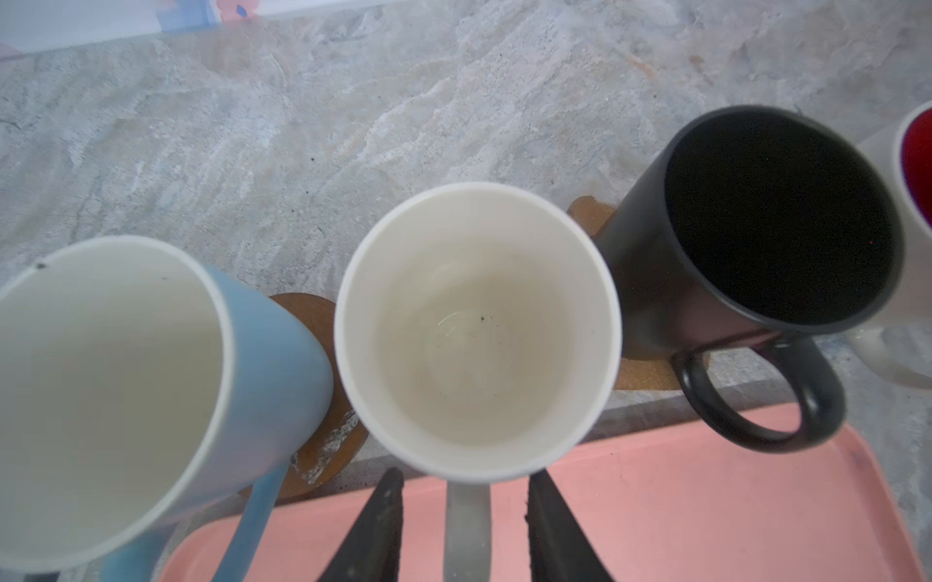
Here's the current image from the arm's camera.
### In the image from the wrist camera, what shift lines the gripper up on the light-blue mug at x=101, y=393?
Left 13.1 centimeters / up 0.4 centimeters

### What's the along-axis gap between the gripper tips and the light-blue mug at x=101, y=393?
Roughly 3.4 centimeters

